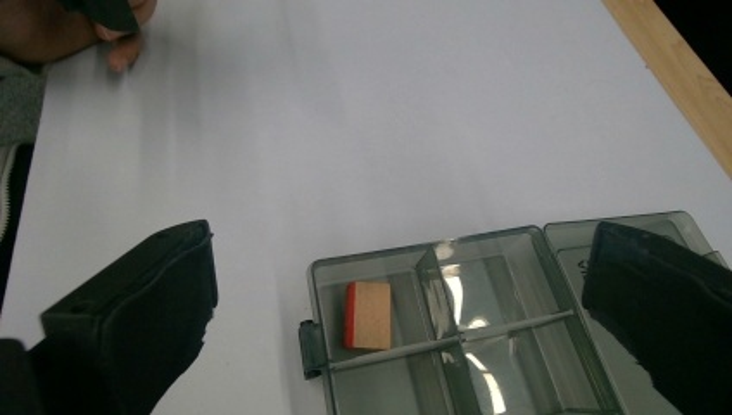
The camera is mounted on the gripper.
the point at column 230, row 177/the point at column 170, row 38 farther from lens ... the point at column 170, row 38
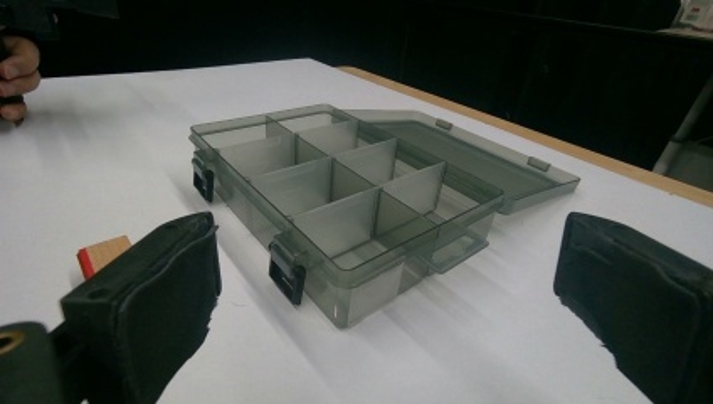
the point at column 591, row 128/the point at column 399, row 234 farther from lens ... the point at column 591, row 128
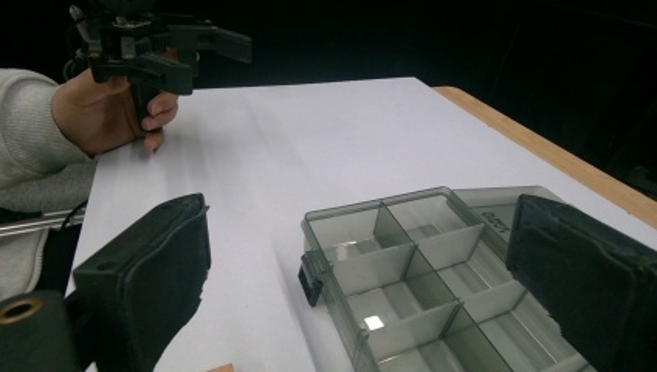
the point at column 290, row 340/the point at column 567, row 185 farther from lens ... the point at column 567, row 185
